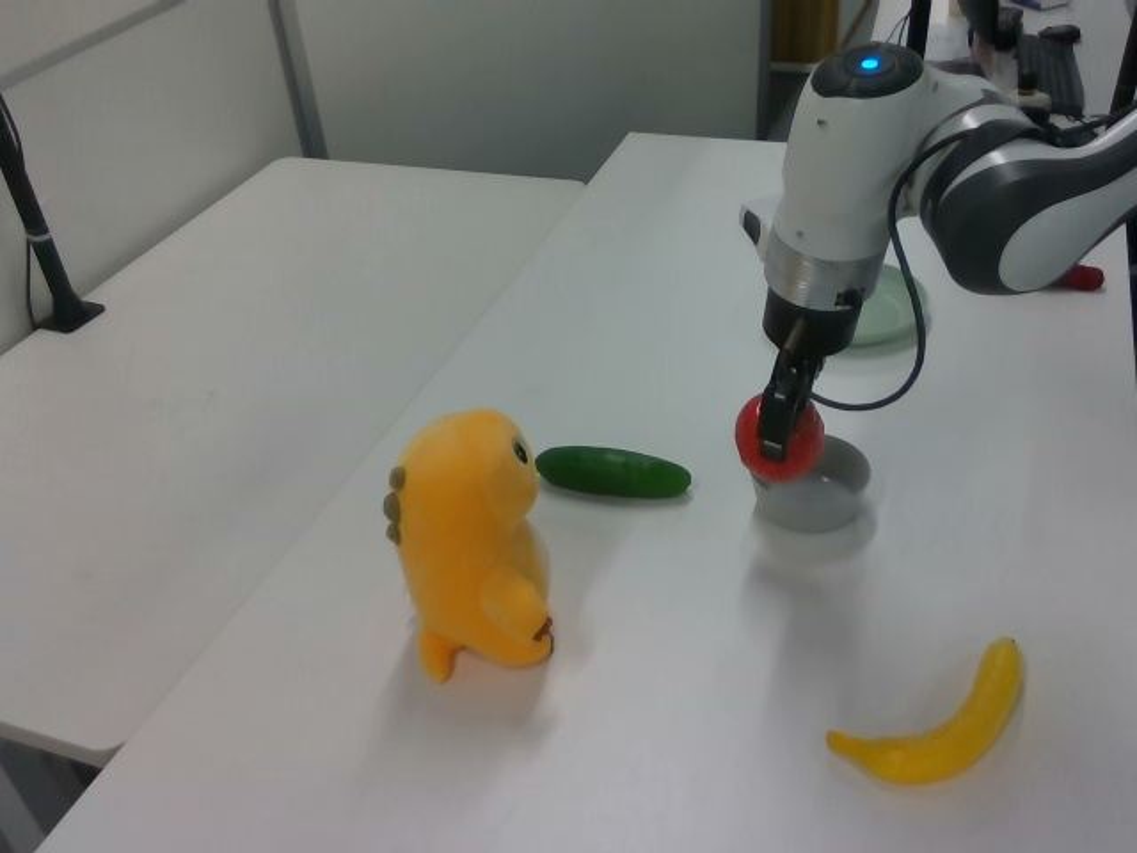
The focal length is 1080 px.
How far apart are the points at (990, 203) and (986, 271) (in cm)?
4.5
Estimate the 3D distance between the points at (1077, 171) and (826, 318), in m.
0.21
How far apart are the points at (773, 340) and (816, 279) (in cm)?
8.3
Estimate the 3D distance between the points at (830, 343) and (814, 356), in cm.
1.6
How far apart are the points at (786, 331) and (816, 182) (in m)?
0.14
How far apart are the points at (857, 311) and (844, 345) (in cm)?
3.2
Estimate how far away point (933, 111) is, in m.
0.73
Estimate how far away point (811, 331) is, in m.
0.84
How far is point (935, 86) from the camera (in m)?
0.72
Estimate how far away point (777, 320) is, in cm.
85.4
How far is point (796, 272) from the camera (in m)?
0.80
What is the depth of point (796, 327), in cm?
84.4
